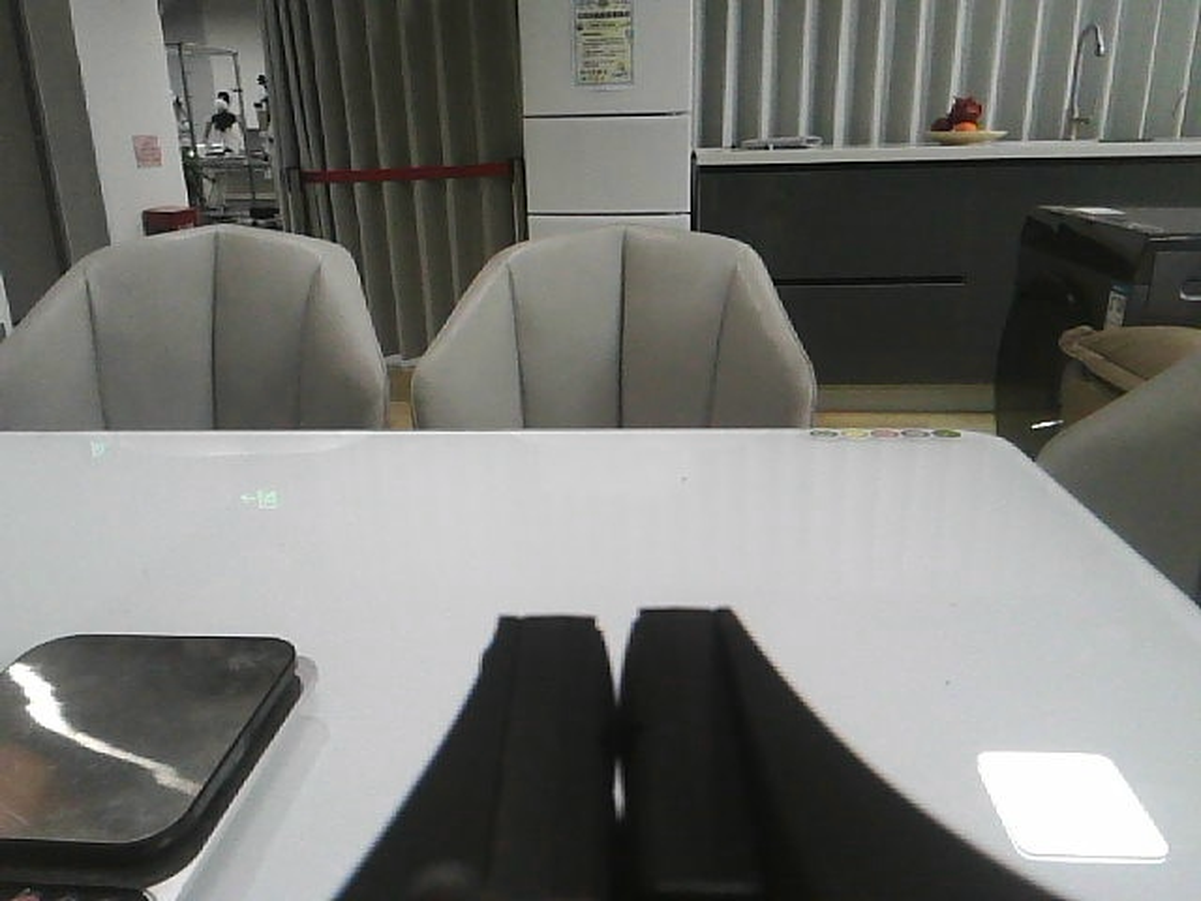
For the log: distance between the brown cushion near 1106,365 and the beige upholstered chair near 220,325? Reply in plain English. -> The segment joining the brown cushion near 1106,365 and the beige upholstered chair near 220,325 has a length of 53.4 inches.
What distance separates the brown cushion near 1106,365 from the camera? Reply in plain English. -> The brown cushion near 1106,365 is at a depth of 59.7 inches.
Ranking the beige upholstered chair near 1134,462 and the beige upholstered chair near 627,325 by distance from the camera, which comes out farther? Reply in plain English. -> When the beige upholstered chair near 1134,462 and the beige upholstered chair near 627,325 are compared by camera distance, the farther is the beige upholstered chair near 627,325.
